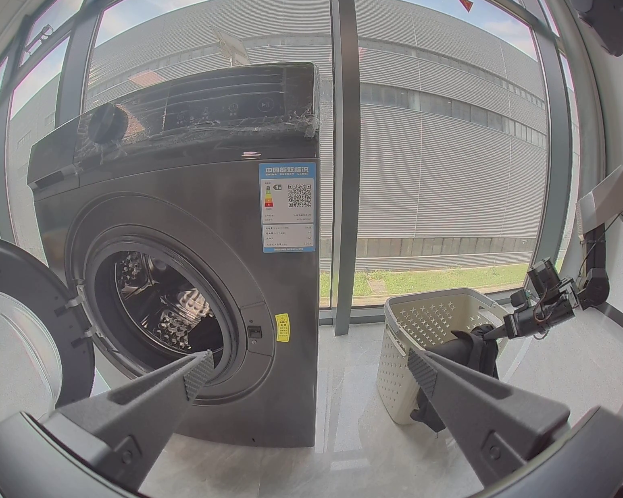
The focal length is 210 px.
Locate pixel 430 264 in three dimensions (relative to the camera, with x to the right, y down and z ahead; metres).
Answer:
(0.631, 0.080, 1.028)

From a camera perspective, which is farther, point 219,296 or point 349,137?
point 349,137

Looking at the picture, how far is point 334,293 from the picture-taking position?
3.098ft

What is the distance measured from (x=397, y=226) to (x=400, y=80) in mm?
663

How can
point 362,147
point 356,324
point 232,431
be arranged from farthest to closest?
1. point 356,324
2. point 362,147
3. point 232,431

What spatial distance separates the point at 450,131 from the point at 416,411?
3.636 ft

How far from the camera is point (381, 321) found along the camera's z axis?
1.027 m

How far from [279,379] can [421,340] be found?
58.2cm

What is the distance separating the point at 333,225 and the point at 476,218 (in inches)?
31.70

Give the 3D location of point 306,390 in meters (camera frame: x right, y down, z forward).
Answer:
(-0.008, 0.271, 0.354)

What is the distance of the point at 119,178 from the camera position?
21.5 centimetres

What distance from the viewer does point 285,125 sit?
0.681 ft

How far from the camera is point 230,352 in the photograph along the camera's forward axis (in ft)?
1.049

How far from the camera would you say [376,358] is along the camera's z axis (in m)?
0.804

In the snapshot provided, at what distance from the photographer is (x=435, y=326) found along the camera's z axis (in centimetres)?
67.1

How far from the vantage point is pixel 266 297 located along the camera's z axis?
28.2cm

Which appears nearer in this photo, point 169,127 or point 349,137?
point 169,127

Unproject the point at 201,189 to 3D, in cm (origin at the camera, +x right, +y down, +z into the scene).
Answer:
(-13.4, -7.2, 23.1)

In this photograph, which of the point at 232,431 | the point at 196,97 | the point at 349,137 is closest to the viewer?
the point at 196,97

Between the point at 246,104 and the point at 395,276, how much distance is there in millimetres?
1027

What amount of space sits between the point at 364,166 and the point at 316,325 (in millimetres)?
757

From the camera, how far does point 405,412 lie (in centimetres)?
47.3

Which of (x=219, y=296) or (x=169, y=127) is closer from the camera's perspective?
(x=169, y=127)
